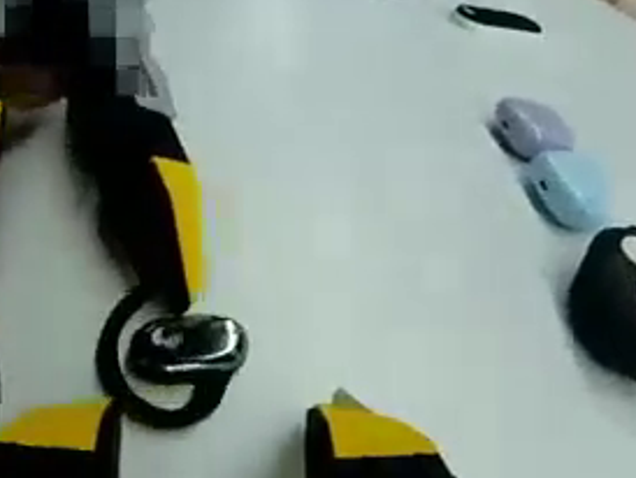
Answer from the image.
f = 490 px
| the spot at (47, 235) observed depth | 6 inches |
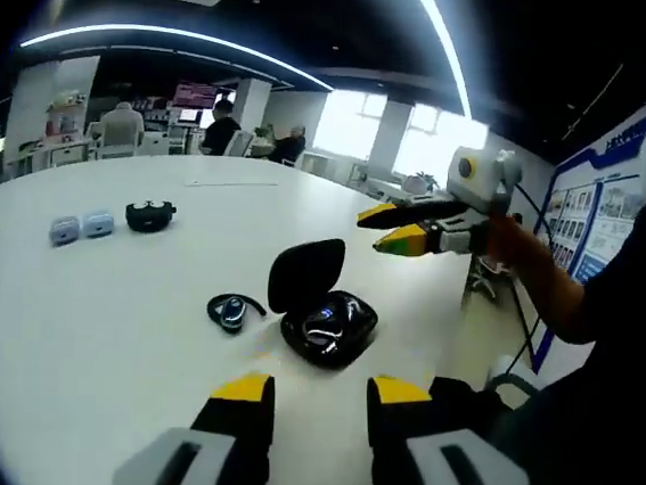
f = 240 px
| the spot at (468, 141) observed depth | 146 inches |
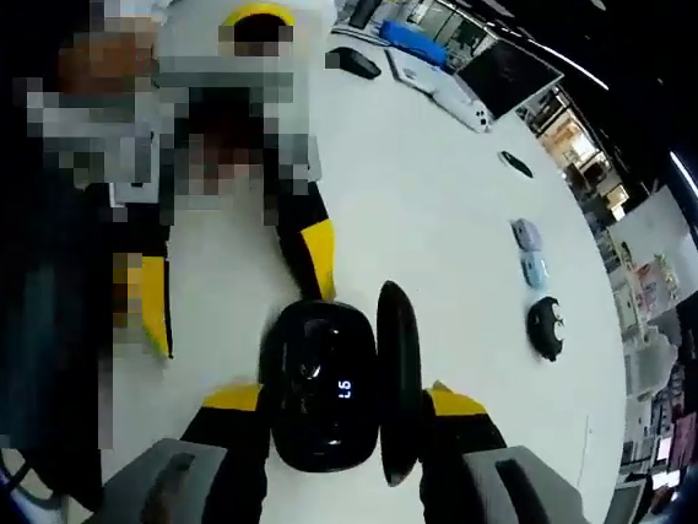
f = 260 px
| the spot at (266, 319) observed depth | 5 inches |
